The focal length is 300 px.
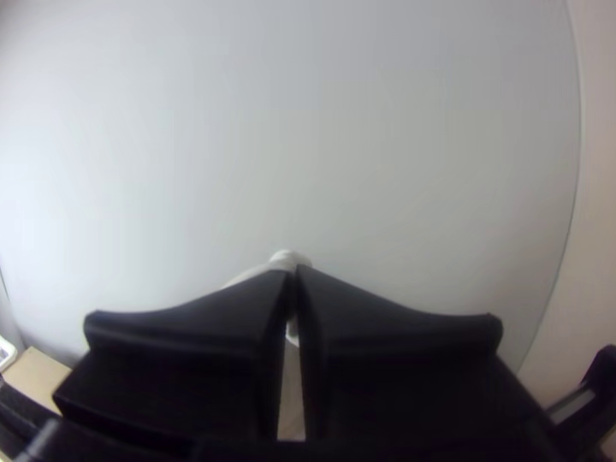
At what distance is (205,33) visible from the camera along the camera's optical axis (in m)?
0.410

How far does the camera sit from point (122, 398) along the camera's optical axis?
1.24 inches

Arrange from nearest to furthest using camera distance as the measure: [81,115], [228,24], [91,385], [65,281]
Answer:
1. [91,385]
2. [228,24]
3. [81,115]
4. [65,281]

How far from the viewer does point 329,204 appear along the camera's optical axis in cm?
50.5

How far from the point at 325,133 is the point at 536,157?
0.447 m

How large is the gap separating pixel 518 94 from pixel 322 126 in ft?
1.329

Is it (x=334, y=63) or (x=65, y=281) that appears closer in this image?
(x=334, y=63)

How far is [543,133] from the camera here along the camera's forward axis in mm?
441

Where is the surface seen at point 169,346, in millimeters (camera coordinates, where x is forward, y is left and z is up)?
(37, 19, -17)

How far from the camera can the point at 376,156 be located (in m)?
0.475

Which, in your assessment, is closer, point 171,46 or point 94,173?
point 171,46

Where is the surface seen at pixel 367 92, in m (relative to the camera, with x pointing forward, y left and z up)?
(0.440, -0.101, 0.225)

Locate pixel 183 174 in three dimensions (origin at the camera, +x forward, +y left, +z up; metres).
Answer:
(0.496, 0.227, 0.100)

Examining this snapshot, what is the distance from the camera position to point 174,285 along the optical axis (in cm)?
57.5

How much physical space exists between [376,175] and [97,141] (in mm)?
567

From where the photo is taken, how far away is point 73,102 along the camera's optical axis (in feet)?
1.484

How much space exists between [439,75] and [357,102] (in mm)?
162

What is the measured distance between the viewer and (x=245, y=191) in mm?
502

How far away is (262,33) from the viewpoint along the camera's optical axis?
1.346 feet

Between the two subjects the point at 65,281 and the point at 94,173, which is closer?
the point at 94,173

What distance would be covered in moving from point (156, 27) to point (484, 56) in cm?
63.0

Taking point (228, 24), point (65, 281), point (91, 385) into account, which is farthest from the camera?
point (65, 281)

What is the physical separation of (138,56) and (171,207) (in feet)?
1.017
